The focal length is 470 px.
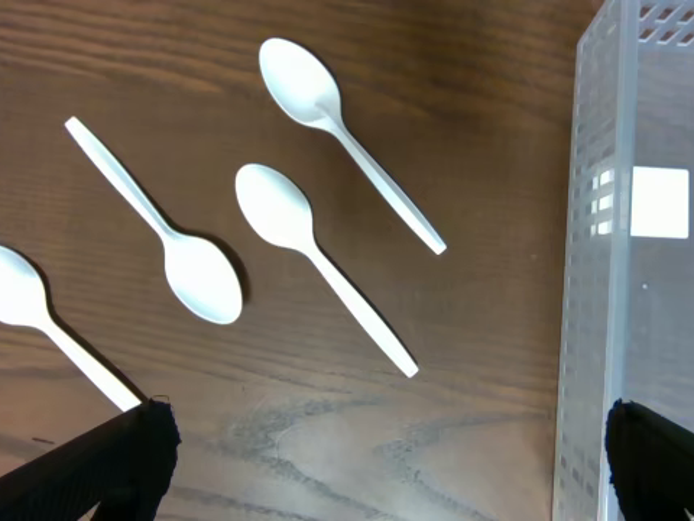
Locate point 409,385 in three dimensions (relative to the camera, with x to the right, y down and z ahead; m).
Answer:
(0.040, 0.078, 0.291)

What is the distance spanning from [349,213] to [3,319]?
0.22 metres

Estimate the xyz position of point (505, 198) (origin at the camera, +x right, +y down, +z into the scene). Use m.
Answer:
(0.102, -0.039, 0.294)

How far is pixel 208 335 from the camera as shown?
0.30m

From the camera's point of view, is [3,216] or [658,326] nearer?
[658,326]

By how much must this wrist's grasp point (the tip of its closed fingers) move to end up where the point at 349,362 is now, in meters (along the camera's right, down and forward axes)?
(-0.005, 0.030, 0.199)

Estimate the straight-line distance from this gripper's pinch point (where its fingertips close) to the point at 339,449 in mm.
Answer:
214

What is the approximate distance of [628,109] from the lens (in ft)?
0.68

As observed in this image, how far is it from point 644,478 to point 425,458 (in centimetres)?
22.7

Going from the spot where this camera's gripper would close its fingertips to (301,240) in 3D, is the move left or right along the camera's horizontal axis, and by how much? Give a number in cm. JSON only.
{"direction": "left", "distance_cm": 3.5}

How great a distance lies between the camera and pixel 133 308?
303 mm

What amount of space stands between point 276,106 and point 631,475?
0.28 metres

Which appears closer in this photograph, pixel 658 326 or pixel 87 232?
pixel 658 326

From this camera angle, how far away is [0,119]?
0.31m

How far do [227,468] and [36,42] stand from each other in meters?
0.29

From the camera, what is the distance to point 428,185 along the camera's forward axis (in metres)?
0.30

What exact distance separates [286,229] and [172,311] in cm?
8.8

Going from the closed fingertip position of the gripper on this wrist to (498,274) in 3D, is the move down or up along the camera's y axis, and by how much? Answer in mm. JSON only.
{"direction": "up", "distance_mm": 25}

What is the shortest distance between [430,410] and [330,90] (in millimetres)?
210

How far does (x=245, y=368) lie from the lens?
0.30m

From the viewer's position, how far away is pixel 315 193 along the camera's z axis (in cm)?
30.0

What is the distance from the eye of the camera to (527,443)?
0.28m

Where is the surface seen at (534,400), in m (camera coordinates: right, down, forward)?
(0.118, 0.088, 0.286)

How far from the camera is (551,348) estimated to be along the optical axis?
11.31 inches
